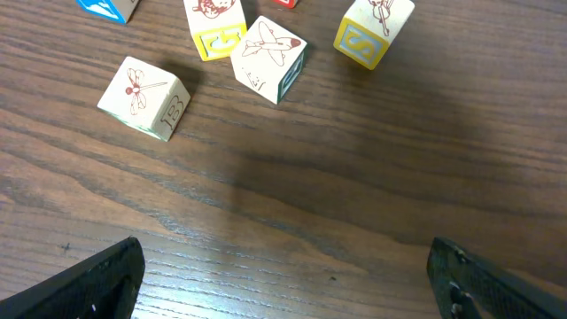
The up/down offset of the apple-marked block @ (215, 16) from the tool axis, in the tool frame, is 0.077 m up.
The side offset from the fingertips to the apple-marked block @ (215, 16) works out to 0.036 m left.
Along the tool axis, the apple-marked block @ (215, 16) sits beyond the tool tip by 0.099 m.
